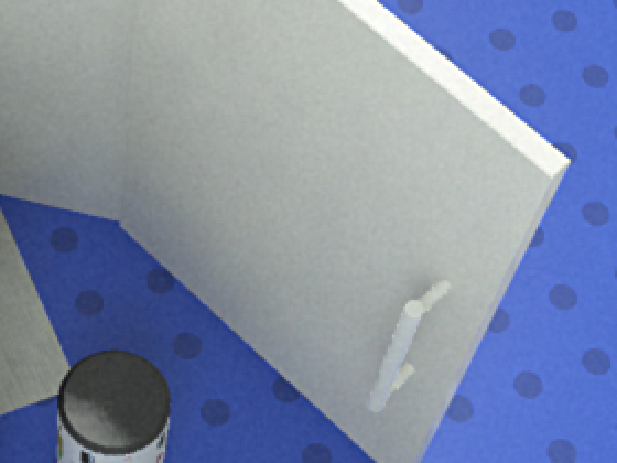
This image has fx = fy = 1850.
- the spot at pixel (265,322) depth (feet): 4
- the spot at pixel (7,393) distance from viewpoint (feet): 4
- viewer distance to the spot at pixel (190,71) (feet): 4
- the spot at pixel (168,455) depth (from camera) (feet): 4
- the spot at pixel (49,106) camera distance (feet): 4
